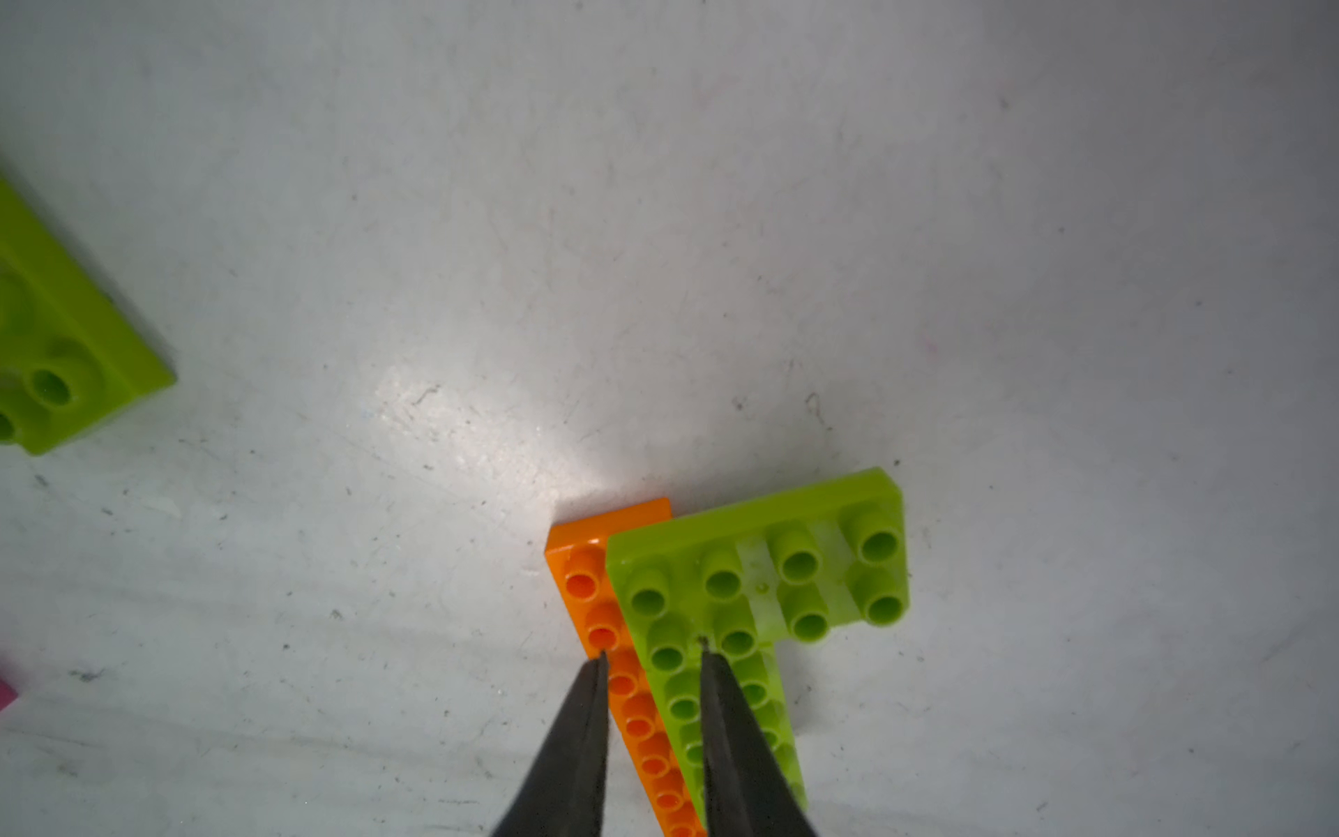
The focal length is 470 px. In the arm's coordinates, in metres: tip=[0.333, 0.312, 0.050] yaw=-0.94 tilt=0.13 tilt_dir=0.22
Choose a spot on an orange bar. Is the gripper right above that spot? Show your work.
Orange bar: pixel (630, 696)
Spot straight below the gripper: (658, 651)
Offset right in the image ≈ -0.007 m
Offset up in the image ≈ -0.022 m
Image right, in the arm's axes = (cos(yaw), sin(yaw)) = (cos(-0.94), sin(-0.94)) = (0.590, -0.808)
Image up, in the arm's axes = (-sin(yaw), cos(yaw)) = (0.808, 0.590)
Move = offset right × image right + offset up × image up = -0.007 × (0.590, -0.808) + (-0.022) × (0.808, 0.590) = (-0.022, -0.007) m
Target = tip + move = (0.333, 0.312) + (-0.022, -0.007) = (0.311, 0.305) m
Length of the move = √((-0.022)² + (-0.007)²) = 0.023 m
Lined up (within 0.02 m)? 0.023 ≥ 0.02, so no
